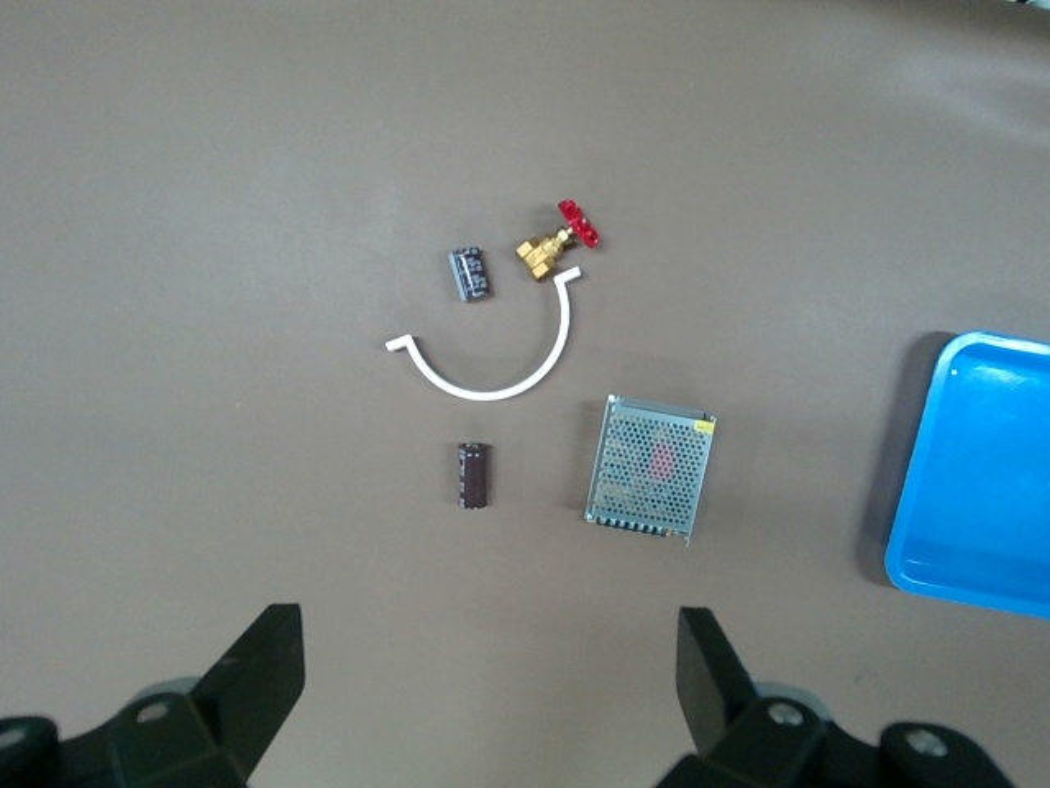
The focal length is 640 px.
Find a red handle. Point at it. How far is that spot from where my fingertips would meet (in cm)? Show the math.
Where the fingertips would meet: pixel (490, 641), depth ≈ 16.4 cm
Red handle: pixel (584, 230), depth ≈ 58.1 cm
Ahead = object depth - fingertip depth = 58.1 - 16.4 = 41.7 cm
Right of the fingertips ≈ 6.0 cm
Down from the fingertips ≈ -21.8 cm
Total distance = √(ahead² + right² + down²) = √(41.7² + 6.0² + (-21.8)²) = 47.4 cm
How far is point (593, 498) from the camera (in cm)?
61.9
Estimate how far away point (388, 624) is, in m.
0.665
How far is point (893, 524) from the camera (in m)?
0.623
